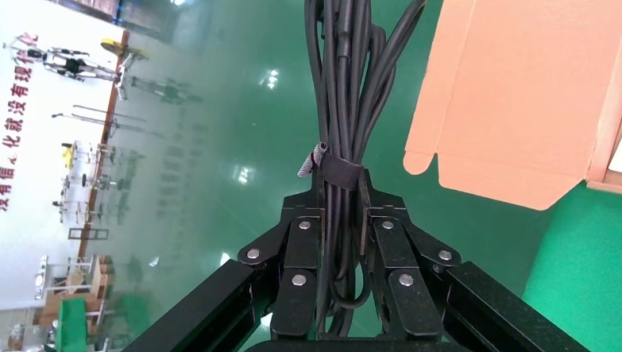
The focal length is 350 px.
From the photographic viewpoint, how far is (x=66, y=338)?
3016 mm

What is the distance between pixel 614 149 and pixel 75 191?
15.014 feet

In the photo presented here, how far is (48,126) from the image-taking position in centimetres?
368.0

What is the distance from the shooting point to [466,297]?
0.308 feet

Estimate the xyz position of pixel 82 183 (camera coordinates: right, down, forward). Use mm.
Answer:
(-2540, 88, 3898)

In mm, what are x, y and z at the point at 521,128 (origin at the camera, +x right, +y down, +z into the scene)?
(259, -59, 414)

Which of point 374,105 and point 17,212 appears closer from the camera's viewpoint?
point 374,105

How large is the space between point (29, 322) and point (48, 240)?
0.930 metres

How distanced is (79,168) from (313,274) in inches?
178.92

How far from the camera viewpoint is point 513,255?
429 millimetres

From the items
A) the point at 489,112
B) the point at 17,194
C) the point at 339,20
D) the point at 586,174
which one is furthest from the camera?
the point at 17,194

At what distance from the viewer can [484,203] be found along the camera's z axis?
463 millimetres

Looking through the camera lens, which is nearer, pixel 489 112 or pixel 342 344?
pixel 342 344

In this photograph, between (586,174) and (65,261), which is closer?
(586,174)

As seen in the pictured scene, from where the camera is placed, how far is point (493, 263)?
1.464ft

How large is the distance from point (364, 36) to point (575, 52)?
1.239 feet

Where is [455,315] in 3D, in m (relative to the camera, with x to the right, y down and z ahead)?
(0.043, 0.041, 0.100)

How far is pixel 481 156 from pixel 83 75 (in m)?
4.360

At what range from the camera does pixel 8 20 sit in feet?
11.165

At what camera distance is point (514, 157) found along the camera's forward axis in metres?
0.416

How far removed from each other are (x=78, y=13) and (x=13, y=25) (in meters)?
0.559

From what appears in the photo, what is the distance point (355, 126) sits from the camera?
0.147m

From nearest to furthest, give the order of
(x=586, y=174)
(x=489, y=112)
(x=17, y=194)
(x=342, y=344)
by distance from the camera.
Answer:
(x=342, y=344), (x=586, y=174), (x=489, y=112), (x=17, y=194)
